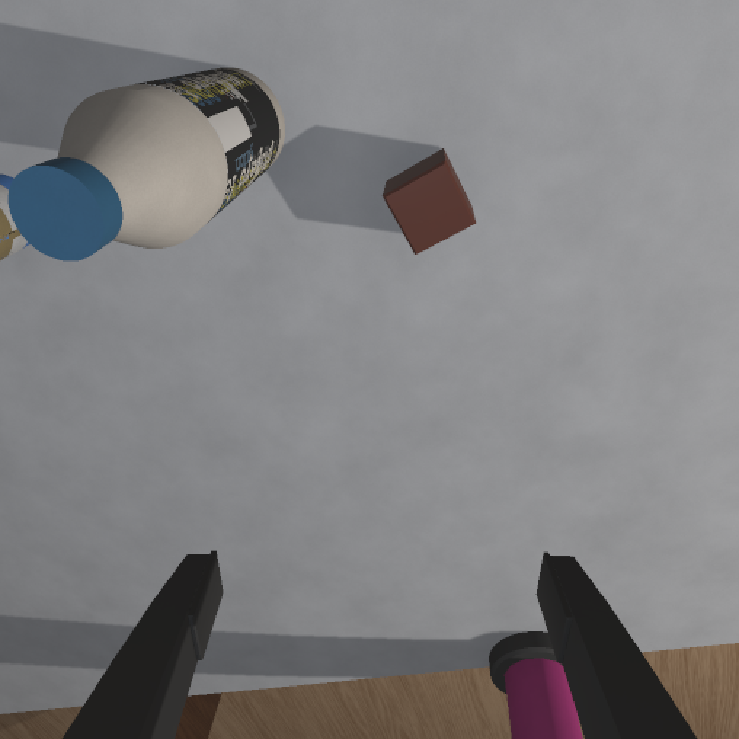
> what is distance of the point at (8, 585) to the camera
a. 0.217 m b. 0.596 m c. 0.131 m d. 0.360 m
b.
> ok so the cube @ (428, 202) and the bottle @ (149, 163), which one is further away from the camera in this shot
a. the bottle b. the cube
b.
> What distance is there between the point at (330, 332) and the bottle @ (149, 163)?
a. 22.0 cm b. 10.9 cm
a.
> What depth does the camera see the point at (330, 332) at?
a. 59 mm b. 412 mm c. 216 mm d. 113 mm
b.
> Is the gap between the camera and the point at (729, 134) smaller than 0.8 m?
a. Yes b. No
a.
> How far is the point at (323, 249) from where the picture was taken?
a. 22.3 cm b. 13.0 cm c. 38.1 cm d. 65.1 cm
c.
